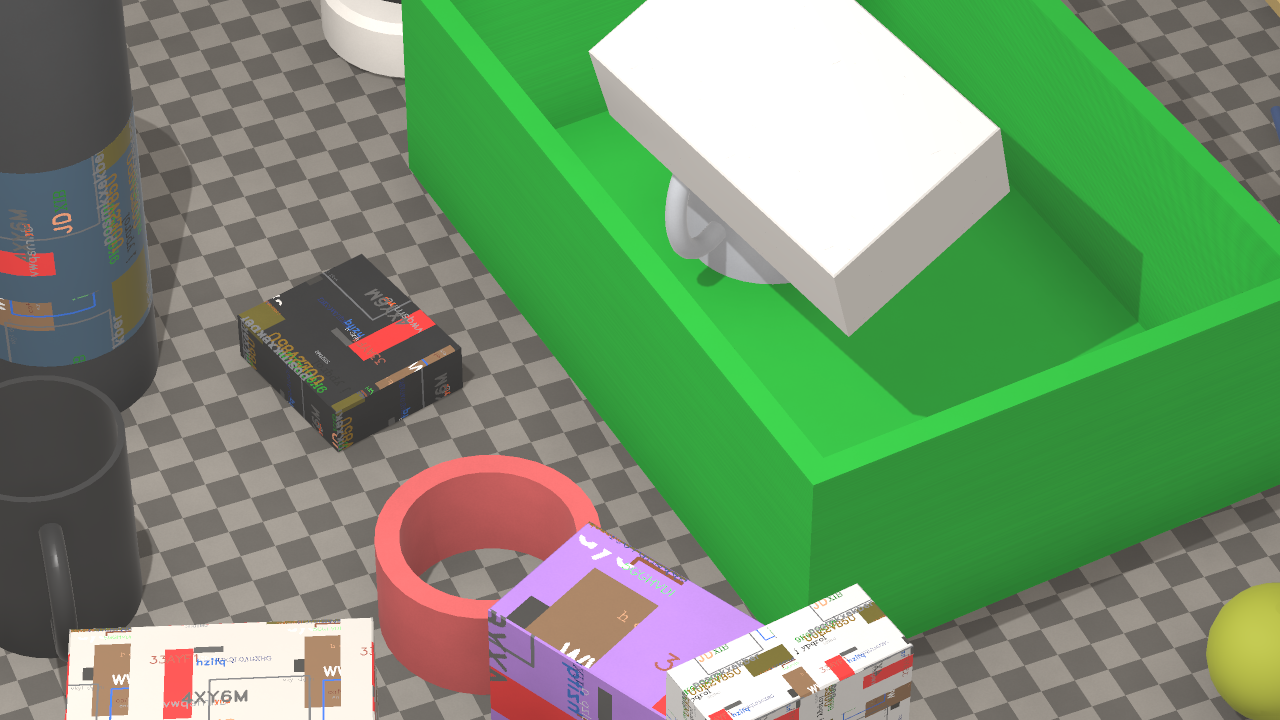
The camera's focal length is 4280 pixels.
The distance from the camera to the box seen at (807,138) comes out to 186 cm.
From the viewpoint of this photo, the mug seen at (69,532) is 180 cm away.
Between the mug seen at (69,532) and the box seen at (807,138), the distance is 36 cm.
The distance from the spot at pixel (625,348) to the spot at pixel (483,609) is 16 cm.
